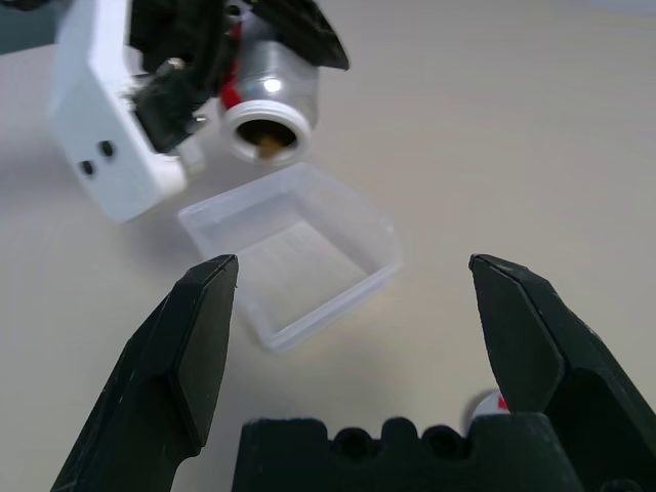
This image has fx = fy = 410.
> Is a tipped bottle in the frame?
Yep
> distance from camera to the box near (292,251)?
29.3 centimeters
